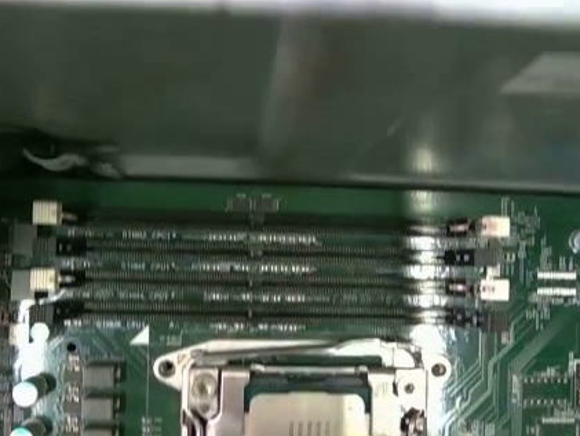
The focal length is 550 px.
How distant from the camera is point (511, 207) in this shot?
198 mm

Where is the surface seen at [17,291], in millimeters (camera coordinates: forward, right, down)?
(173, -89, 24)

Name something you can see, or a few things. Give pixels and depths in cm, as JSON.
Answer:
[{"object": "cpu", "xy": [299, 431], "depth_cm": 17.5}]

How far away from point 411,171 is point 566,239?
7.2cm

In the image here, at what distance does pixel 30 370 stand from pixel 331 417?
0.333 feet

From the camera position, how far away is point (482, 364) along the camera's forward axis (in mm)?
192

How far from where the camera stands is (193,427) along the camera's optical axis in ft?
0.574

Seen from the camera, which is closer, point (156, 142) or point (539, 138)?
point (539, 138)

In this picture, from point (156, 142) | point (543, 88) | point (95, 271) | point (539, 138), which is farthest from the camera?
point (95, 271)

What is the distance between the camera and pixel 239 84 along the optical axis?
10.1 cm

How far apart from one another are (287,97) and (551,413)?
159mm

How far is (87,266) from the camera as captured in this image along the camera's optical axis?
0.584 ft

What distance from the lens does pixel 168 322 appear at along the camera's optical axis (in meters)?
0.182

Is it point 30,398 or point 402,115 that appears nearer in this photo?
point 402,115

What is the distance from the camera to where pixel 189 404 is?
6.93 inches

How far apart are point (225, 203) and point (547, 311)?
0.122 meters

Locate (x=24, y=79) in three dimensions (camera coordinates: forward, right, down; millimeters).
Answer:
(102, -50, -26)

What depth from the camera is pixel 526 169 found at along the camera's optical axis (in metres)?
0.163
